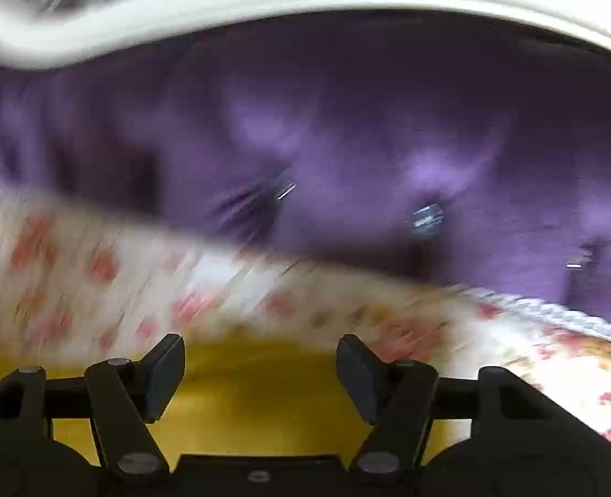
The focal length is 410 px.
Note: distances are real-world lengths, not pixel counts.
Measured point to point, point x=113, y=409 and point x=372, y=368 are 65 mm apart.
The camera is separated from point x=281, y=22 by 206 mm.
Along the camera's viewing axis, point x=372, y=368 is 104 mm out.
The nearer to the camera, of point x=272, y=218 and point x=150, y=383, is point x=150, y=383.
The z-distance from the camera to point x=348, y=97 is 197 mm.
Along the camera's viewing axis, point x=68, y=194 is 321 mm out.
The depth of point x=113, y=409 is 69 mm.
